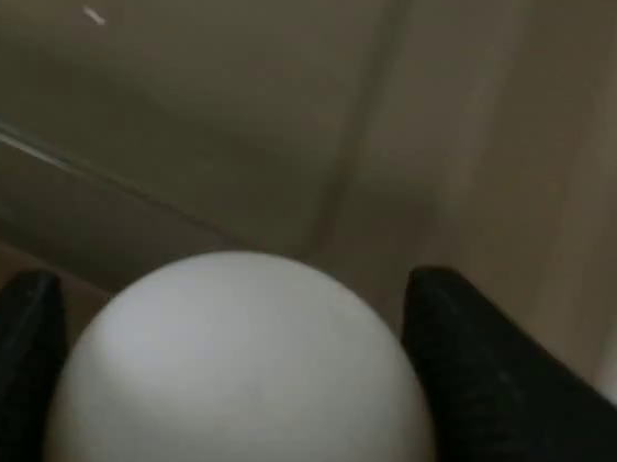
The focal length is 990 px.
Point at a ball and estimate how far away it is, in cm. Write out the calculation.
Location: (238, 367)
Edge pixels: (69, 358), (405, 358)
Apparent span = 405 - 69 = 336 px
True span: about 3.5 cm
Depth = focal length * true span / apparent span = 990 * 3.5 / 336 = 10.3 cm
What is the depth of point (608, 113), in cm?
19.1
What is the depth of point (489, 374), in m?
0.089
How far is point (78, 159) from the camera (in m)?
0.311
